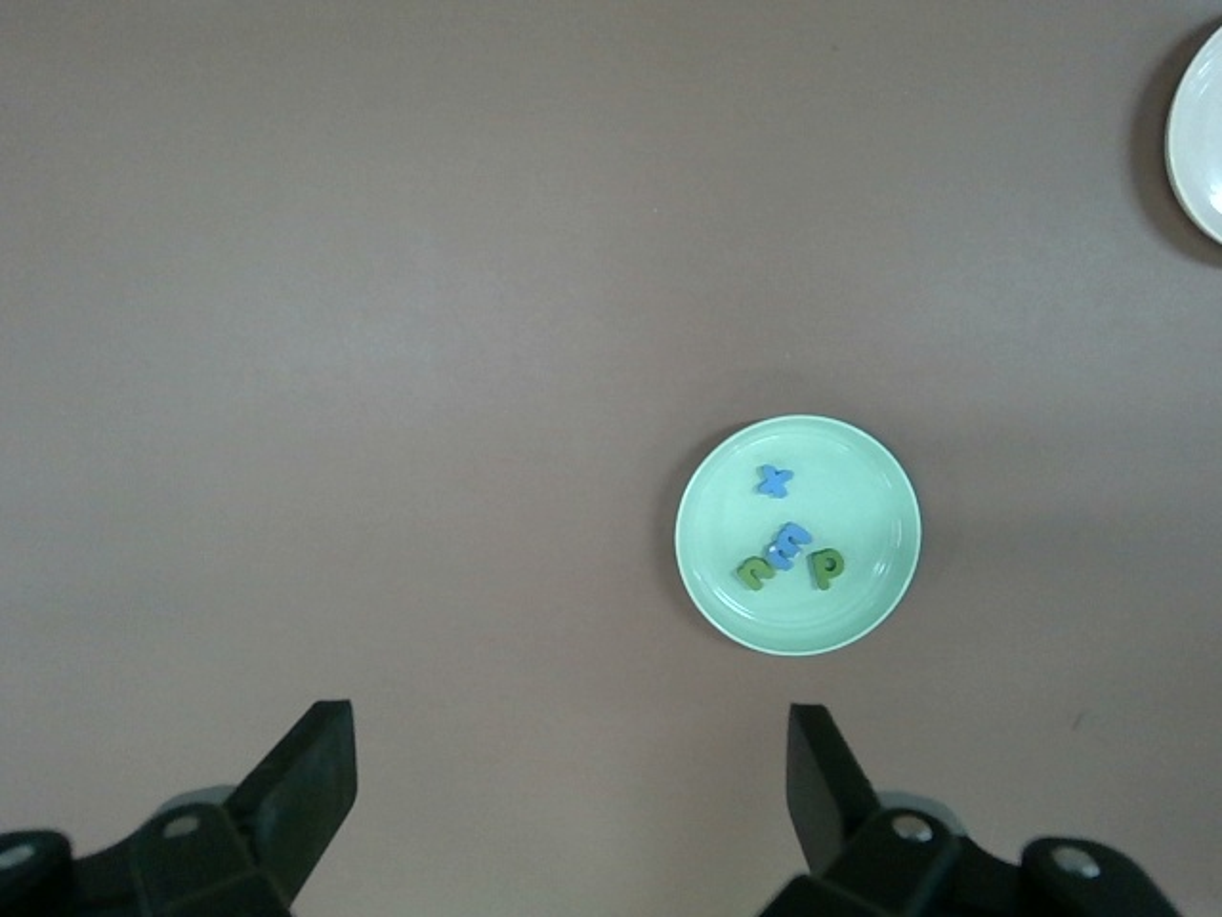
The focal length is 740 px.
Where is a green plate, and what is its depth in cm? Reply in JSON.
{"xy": [862, 493], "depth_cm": 61.8}
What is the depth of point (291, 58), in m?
0.59
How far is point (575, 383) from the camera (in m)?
0.62
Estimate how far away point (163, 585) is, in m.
0.65
